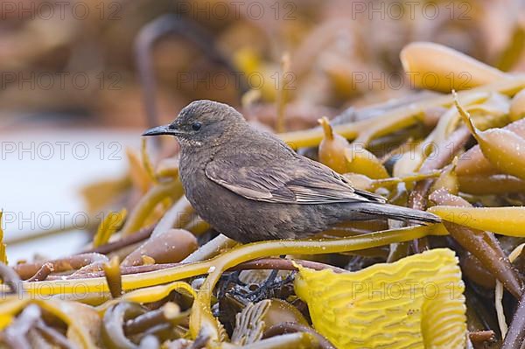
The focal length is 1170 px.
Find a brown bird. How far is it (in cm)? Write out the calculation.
Location: (263, 179)
Opposite edges: (143, 135), (437, 221)
Size in the image = √((437 − 143)² + (221 − 135)²) = 306 px
True size ≈ 20.0 cm
Depth = focal length × true size / size in the image = 1170 × 20.0 / 306 = 76.5 cm
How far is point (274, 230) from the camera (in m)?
0.745
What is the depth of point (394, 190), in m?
0.753
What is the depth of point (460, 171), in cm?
73.0
